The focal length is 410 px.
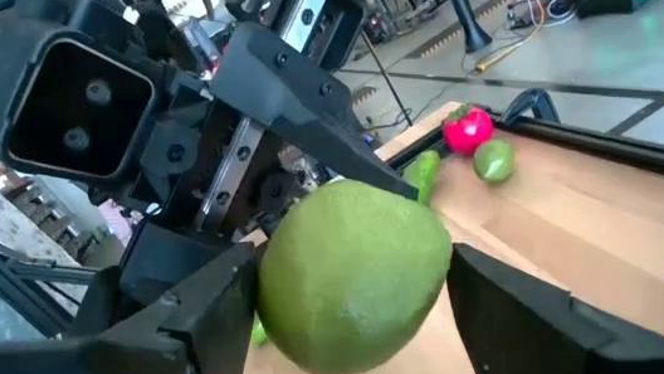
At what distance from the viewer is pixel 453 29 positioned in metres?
4.531

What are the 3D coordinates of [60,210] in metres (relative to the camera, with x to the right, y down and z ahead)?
(-2.590, 0.227, 3.789)

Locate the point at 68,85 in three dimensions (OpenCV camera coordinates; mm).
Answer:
(-88, -34, 133)

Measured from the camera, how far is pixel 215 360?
2.58 inches

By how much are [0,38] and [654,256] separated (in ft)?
1.391

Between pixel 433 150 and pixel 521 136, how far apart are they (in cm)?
13.1

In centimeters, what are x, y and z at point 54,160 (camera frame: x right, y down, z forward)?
(-9.5, -0.9, 13.6)

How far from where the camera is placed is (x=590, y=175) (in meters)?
0.440

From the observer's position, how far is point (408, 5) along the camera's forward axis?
5119mm

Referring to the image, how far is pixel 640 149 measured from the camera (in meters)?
0.413

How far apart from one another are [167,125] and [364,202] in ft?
0.313

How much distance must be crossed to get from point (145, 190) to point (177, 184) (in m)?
0.015

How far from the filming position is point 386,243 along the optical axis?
0.296 feet

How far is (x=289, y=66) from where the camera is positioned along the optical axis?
0.489ft

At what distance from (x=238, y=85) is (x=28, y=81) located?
0.211 feet

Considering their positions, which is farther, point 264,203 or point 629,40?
point 629,40

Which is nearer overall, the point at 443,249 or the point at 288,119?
the point at 443,249

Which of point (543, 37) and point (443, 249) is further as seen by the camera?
point (543, 37)

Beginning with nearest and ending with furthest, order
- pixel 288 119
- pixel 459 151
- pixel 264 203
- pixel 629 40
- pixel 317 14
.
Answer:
1. pixel 288 119
2. pixel 317 14
3. pixel 264 203
4. pixel 459 151
5. pixel 629 40

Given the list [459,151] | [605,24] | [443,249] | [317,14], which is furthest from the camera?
[605,24]

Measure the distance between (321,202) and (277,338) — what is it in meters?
0.033

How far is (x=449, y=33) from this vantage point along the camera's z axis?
452.2cm

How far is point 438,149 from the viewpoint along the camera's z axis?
2.155 feet
